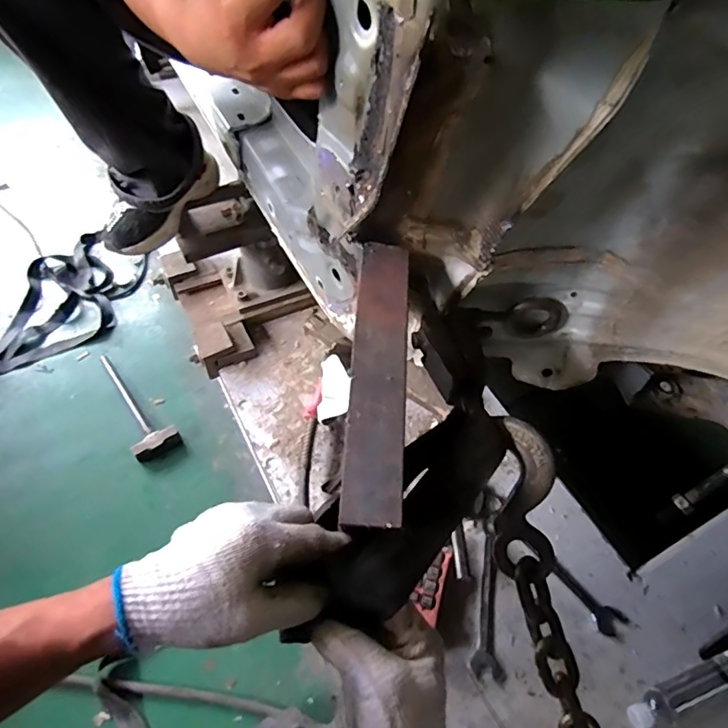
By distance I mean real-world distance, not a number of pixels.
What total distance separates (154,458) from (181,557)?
4.413ft

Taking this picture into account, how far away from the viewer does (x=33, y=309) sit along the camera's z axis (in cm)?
198.1

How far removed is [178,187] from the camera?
2.864ft

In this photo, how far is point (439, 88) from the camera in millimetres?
357

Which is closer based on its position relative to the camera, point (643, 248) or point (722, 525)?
point (643, 248)

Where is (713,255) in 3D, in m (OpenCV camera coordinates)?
(0.336, -0.103, 0.497)

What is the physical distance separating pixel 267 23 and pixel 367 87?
0.086 meters

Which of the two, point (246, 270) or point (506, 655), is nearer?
point (506, 655)

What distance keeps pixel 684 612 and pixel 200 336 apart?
1.054m

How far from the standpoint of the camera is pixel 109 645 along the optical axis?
0.309 metres

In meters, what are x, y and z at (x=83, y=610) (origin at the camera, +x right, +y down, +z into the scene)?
(-0.170, 0.150, 0.312)

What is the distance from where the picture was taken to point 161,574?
1.052 ft

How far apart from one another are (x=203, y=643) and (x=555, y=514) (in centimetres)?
78.6

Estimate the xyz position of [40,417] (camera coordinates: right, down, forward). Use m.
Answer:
(-1.060, 0.179, 1.717)

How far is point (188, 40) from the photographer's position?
0.445m

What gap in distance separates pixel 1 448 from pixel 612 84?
186.8 centimetres

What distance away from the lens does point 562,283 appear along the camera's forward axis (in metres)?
0.611

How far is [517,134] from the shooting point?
39.8 centimetres

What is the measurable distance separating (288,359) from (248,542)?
832 millimetres

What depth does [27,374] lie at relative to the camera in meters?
1.794

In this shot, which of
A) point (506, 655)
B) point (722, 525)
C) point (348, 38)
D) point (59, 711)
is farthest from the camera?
point (59, 711)

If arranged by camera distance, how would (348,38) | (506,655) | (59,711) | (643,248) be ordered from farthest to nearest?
(59,711) > (506,655) > (643,248) > (348,38)

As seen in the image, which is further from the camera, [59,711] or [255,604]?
[59,711]
